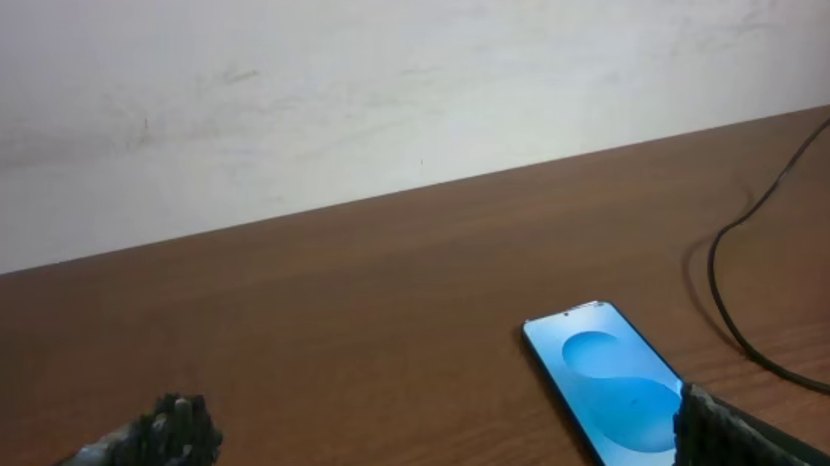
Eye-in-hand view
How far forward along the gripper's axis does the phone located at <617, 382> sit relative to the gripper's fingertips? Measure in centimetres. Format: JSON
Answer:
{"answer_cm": 17.2}
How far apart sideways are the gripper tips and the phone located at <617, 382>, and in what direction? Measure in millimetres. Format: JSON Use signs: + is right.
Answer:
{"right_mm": 108}
